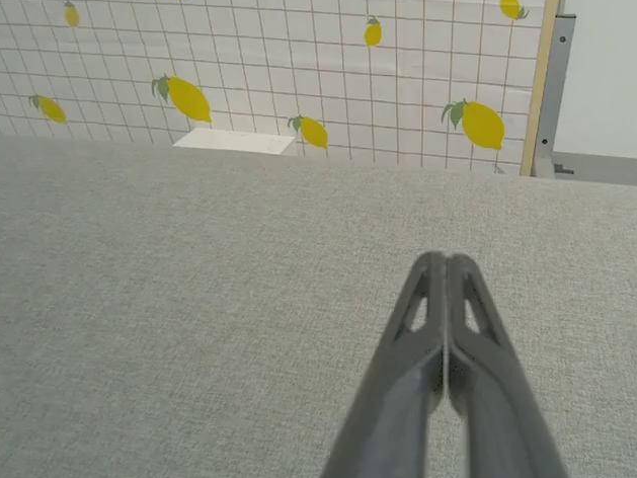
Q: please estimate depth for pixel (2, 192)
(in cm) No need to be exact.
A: 46
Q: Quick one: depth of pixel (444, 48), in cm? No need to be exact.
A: 83
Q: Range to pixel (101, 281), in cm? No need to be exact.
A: 34
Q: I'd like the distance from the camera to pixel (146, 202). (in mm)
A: 422
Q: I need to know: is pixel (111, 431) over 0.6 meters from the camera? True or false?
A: false
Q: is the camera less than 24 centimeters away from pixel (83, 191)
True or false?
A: false
